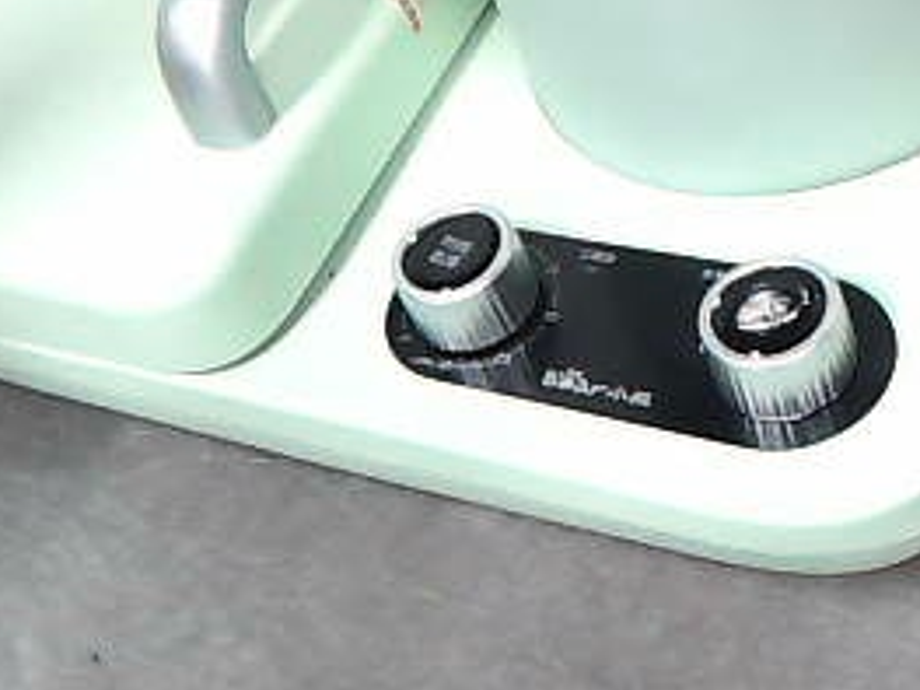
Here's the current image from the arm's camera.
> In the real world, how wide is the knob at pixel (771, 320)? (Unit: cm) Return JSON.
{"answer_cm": 3.4}
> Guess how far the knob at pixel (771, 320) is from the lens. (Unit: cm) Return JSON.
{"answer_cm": 35.5}
